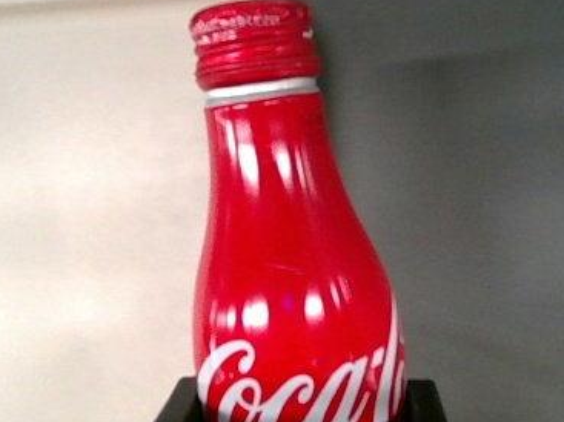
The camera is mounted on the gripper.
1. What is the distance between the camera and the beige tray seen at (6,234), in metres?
Approx. 0.234 m.
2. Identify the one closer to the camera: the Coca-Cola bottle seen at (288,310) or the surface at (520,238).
The Coca-Cola bottle seen at (288,310).
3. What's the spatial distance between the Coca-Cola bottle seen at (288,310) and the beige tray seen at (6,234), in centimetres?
Approx. 15.1 cm.
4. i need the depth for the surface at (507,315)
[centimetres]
Approx. 24.2 cm.
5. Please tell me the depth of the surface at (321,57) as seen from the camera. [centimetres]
Approx. 21.8 cm.
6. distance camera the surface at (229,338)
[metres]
Approx. 0.129 m.
